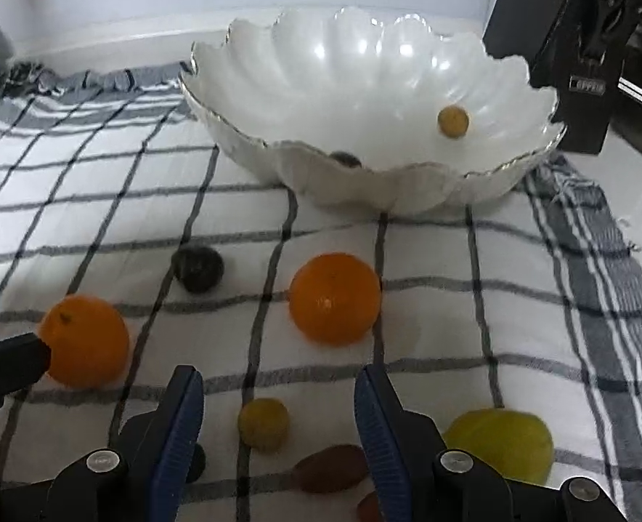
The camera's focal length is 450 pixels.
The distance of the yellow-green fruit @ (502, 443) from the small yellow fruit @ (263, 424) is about 0.09 meters.
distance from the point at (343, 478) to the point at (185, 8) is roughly 0.48 meters
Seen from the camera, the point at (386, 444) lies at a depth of 0.09 meters.
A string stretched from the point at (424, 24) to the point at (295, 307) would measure 0.33 meters.
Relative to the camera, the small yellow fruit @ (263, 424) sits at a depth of 0.18 meters.
